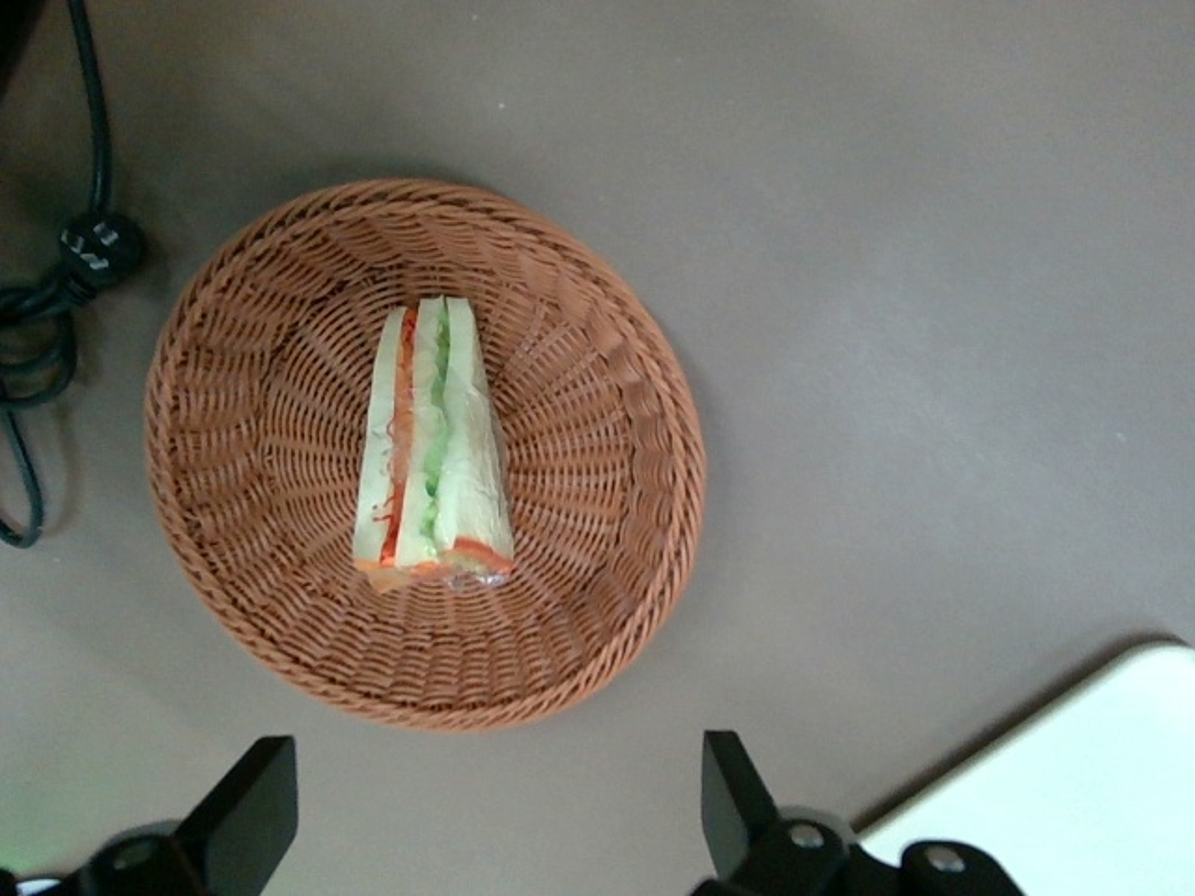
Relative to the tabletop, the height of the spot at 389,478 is 10.7 centimetres.
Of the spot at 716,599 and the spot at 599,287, the spot at 599,287 is higher.
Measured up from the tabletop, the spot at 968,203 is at 0.0 centimetres.
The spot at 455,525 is 11.7 centimetres above the tabletop.
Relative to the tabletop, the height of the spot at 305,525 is 1.5 centimetres.
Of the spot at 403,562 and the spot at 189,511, the spot at 189,511 is lower.
